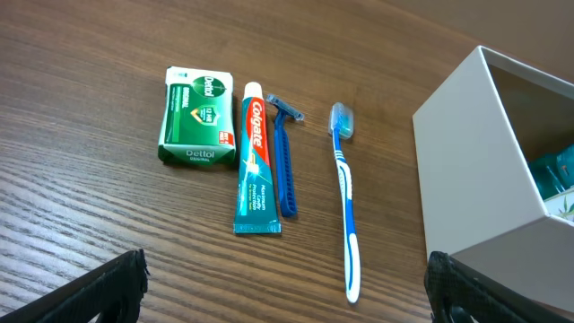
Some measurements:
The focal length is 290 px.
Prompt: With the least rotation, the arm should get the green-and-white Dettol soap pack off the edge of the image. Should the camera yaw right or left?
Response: right

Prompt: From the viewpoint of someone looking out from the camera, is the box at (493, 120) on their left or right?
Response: right

